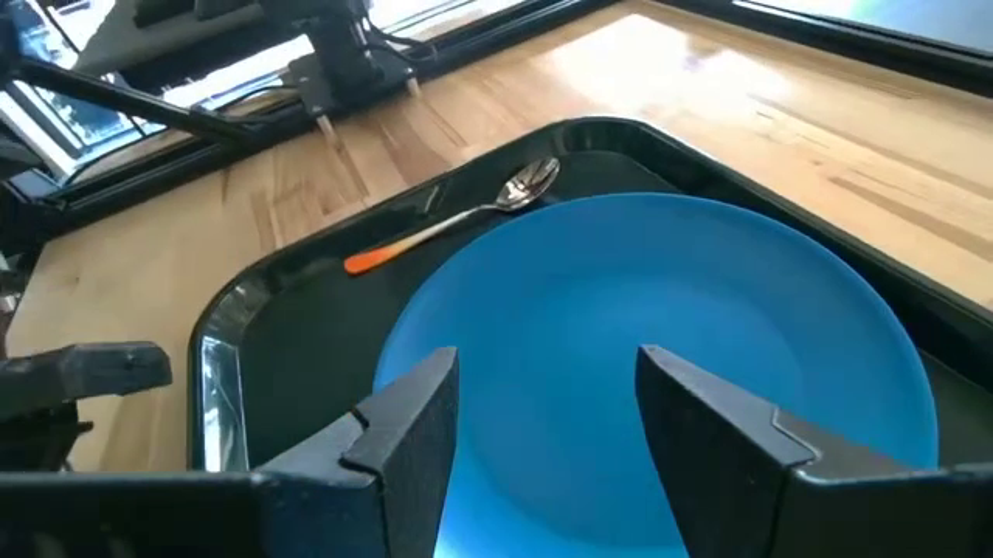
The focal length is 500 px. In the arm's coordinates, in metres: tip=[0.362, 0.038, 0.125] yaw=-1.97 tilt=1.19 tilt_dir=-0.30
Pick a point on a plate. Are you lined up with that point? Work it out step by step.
Plate: at (618, 272)
Where the gripper would land if lowered straight down: below the picture
Offset right in the picture ≈ 0.026 m
Offset up in the picture ≈ 0.159 m
Picture right, in the arm's axes = (cos(yaw), sin(yaw)) = (cos(-1.97), sin(-1.97)) = (-0.389, -0.921)
Picture up, in the arm's axes = (-sin(yaw), cos(yaw)) = (0.921, -0.389)
Move = offset right * picture right + offset up * picture up = 0.026 * (-0.389, -0.921) + 0.159 * (0.921, -0.389) = (0.136, -0.086) m
Target = tip + move = (0.362, 0.038) + (0.136, -0.086) = (0.498, -0.048) m
Distance to move = sqrt(0.136^2 + (-0.086)^2) = 0.161 m
Lined up (within 0.02 m)? 0.161 >= 0.02, so no
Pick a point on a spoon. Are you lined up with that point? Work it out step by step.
Spoon: at (529, 183)
Where the gripper would land if lowered straight down: below the picture
Offset right in the picture ≈ -0.022 m
Offset up in the picture ≈ 0.260 m
Picture right, in the arm's axes = (cos(yaw), sin(yaw)) = (cos(-1.97), sin(-1.97)) = (-0.389, -0.921)
Picture up, in the arm's axes = (-sin(yaw), cos(yaw)) = (0.921, -0.389)
Move = offset right * picture right + offset up * picture up = -0.022 * (-0.389, -0.921) + 0.260 * (0.921, -0.389) = (0.248, -0.081) m
Target = tip + move = (0.362, 0.038) + (0.248, -0.081) = (0.610, -0.043) m
Distance to move = sqrt(0.248^2 + (-0.081)^2) = 0.261 m
Lined up (within 0.02 m)? 0.261 >= 0.02, so no
